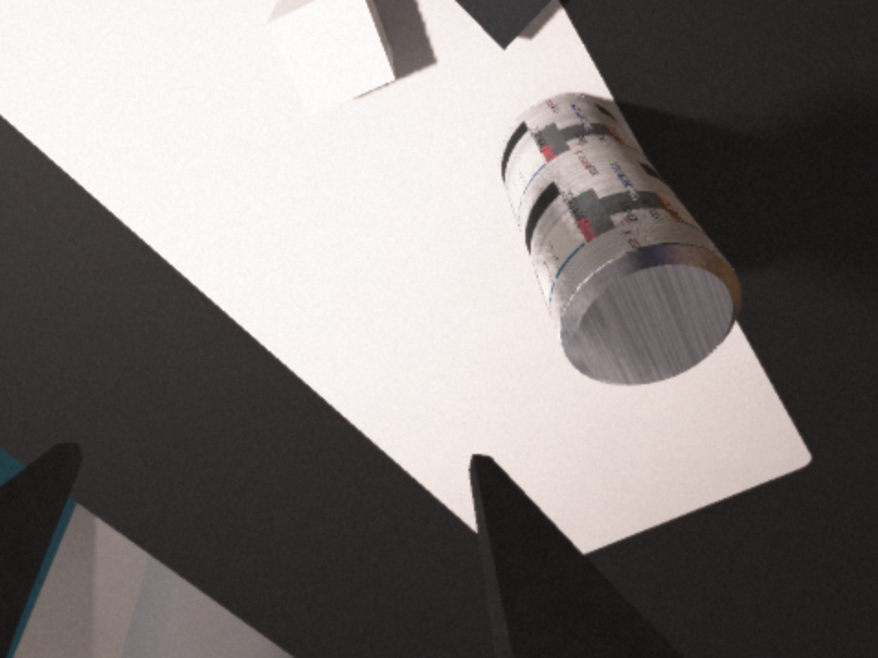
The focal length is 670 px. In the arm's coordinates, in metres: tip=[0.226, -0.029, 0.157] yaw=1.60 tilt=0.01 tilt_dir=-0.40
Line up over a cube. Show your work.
Cube: at (331, 39)
Where the gripper would land: (328, 77)
Offset right in the image ≈ 0.000 m
Offset up in the image ≈ 0.013 m
Image right, in the arm's axes = (cos(yaw), sin(yaw)) = (cos(1.60), sin(1.60)) = (-0.029, 1.000)
Image up, in the arm's axes = (-sin(yaw), cos(yaw)) = (-1.000, -0.029)
Move = offset right × image right + offset up × image up = 0.000 × (-0.029, 1.000) + 0.013 × (-1.000, -0.029) = (-0.013, 0.000) m
Goal = tip + move = (0.226, -0.029) + (-0.013, 0.000) = (0.213, -0.029) m
Distance to move = √((-0.013)² + 0.000²) = 0.013 m
Lined up already (within 0.02 m)? 0.013 < 0.02, so yes
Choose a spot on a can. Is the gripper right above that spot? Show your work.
Can: at (614, 247)
Where the gripper would land: (328, 77)
Offset right in the image ≈ 0.087 m
Offset up in the image ≈ -0.018 m
Image right, in the arm's axes = (cos(yaw), sin(yaw)) = (cos(1.60), sin(1.60)) = (-0.029, 1.000)
Image up, in the arm's axes = (-sin(yaw), cos(yaw)) = (-1.000, -0.029)
Move = offset right × image right + offset up × image up = 0.087 × (-0.029, 1.000) + (-0.018) × (-1.000, -0.029) = (0.015, 0.088) m
Goal = tip + move = (0.226, -0.029) + (0.015, 0.088) = (0.241, 0.059) m
Distance to move = √(0.015² + 0.088²) = 0.089 m
Lined up (within 0.02 m)? 0.089 ≥ 0.02, so no
